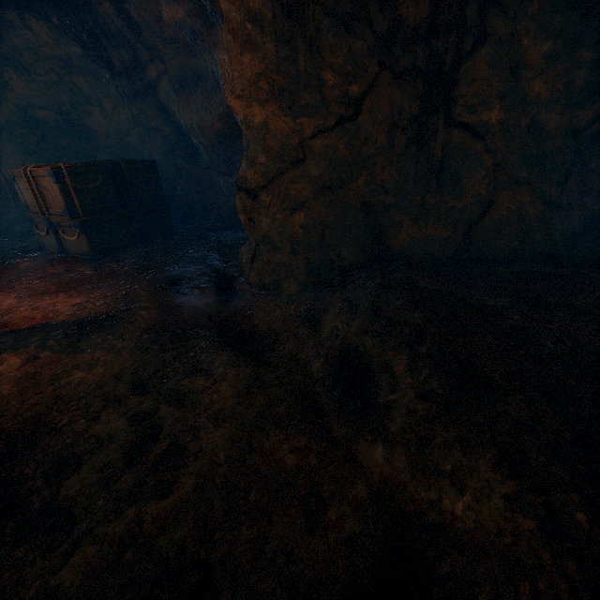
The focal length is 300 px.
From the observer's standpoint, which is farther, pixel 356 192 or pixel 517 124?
pixel 517 124

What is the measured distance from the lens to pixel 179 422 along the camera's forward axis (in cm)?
218

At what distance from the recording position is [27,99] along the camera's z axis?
29.0 ft

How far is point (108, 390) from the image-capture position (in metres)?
2.52

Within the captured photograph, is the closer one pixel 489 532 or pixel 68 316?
pixel 489 532

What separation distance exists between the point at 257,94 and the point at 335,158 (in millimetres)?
1184

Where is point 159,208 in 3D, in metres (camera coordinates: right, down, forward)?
(-3.23, -2.11, 6.92)

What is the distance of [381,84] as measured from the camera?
11.8 ft

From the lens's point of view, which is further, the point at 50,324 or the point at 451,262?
the point at 451,262

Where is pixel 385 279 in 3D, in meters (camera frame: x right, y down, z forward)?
(0.98, -0.23, 3.42)

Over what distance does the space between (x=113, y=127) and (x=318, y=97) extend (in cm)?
916

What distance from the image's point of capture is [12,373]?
2785 millimetres

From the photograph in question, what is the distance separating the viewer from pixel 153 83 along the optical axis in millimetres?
8188

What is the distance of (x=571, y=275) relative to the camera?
141 inches

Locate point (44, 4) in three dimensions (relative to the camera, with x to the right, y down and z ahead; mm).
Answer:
(-5791, -6705, 6801)

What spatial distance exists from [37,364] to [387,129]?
477cm

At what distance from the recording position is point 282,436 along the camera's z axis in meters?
2.01

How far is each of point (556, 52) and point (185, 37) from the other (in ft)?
23.2

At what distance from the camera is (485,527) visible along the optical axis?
1.37 meters

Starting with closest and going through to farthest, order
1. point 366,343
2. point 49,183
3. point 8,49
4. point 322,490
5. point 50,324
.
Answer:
point 322,490 → point 366,343 → point 50,324 → point 49,183 → point 8,49

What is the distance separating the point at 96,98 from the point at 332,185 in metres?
9.47

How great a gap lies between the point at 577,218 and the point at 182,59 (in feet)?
30.7

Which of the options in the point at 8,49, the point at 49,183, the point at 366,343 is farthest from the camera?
the point at 8,49
